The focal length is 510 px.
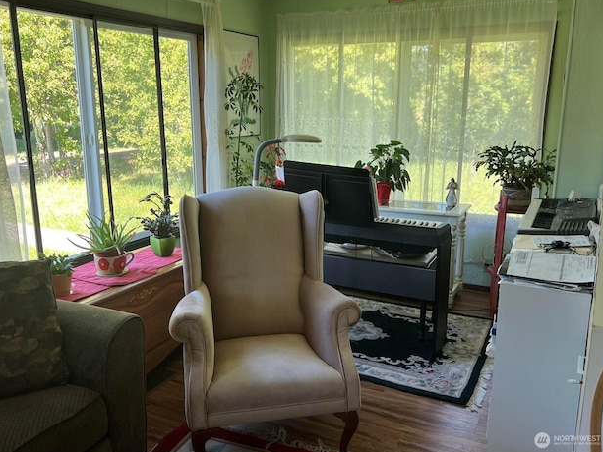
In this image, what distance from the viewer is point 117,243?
100 inches

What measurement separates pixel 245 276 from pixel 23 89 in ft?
4.83

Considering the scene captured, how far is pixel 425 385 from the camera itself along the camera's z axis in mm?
2585

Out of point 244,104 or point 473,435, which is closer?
point 473,435

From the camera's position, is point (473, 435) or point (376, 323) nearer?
point (473, 435)

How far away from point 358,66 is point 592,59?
67.2 inches

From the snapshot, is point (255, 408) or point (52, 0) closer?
point (255, 408)

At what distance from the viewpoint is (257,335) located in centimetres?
226

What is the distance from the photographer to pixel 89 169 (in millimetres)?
2999

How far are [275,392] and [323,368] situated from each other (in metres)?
0.21

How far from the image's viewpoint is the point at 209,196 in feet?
7.52

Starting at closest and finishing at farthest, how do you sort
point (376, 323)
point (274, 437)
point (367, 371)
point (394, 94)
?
1. point (274, 437)
2. point (367, 371)
3. point (376, 323)
4. point (394, 94)

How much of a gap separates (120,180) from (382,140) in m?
2.08

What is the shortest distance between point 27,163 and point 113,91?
0.74m

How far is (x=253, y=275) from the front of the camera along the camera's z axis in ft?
7.50

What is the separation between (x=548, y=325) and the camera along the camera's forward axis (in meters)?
1.75

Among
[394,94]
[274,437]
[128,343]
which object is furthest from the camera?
[394,94]

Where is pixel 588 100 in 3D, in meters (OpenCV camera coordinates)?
(1.73, -0.75, 3.06)

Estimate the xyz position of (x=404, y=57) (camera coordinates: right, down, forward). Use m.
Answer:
(0.80, -1.31, 3.94)

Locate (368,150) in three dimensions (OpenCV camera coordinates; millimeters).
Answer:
(558, -628, 4228)

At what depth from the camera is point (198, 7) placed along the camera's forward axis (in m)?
3.65

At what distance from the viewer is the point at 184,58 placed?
3.73m

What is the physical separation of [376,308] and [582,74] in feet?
6.44
